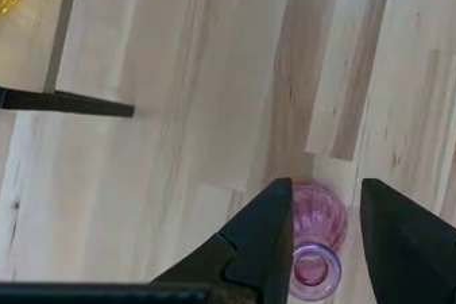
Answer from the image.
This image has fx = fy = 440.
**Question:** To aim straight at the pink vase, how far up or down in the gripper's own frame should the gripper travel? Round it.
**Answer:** 0.15 meters down

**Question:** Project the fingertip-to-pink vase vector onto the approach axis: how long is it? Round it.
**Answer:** about 0.25 meters

